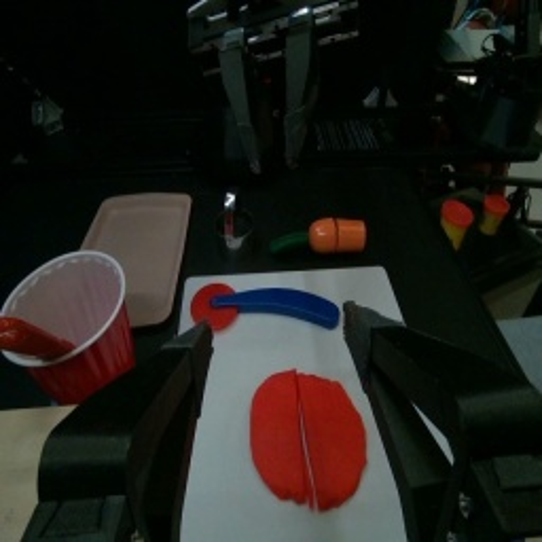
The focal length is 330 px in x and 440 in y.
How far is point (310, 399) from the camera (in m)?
0.337
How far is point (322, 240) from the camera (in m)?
0.467
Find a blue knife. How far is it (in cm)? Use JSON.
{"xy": [272, 310], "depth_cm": 40.9}
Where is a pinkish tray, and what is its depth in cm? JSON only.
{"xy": [134, 227], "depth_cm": 51.3}
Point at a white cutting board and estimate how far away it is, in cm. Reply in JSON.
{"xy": [223, 456], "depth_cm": 31.3}
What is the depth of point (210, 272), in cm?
46.0
